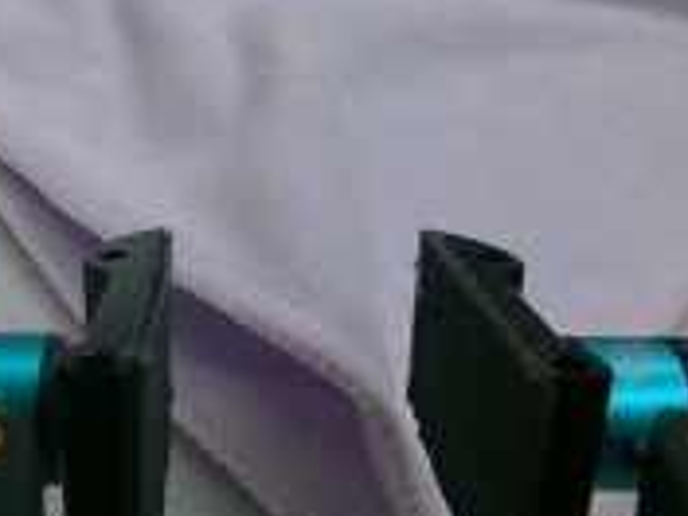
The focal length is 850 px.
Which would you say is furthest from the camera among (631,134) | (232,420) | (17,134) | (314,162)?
(631,134)

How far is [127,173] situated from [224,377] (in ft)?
0.17

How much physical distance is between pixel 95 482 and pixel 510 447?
3.9 centimetres

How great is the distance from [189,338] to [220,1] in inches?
4.53

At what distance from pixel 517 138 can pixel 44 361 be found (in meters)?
0.19

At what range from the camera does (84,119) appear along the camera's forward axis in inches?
6.93

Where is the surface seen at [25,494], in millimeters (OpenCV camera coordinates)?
(-23, 17, 60)

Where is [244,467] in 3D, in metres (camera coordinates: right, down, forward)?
(-0.015, 0.031, 0.125)

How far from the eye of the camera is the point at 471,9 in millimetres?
283

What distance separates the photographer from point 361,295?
0.17 meters

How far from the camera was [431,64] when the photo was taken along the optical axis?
25.0 centimetres

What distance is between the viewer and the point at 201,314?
0.483 ft

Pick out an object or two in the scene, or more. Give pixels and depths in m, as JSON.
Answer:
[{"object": "towel", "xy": [400, 44], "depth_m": 0.250}]

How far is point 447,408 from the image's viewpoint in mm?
102

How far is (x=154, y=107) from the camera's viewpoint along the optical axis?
0.19 metres

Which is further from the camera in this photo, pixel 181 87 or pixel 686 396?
pixel 181 87

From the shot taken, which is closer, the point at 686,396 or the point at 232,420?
the point at 686,396

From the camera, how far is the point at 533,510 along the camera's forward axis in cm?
8.1
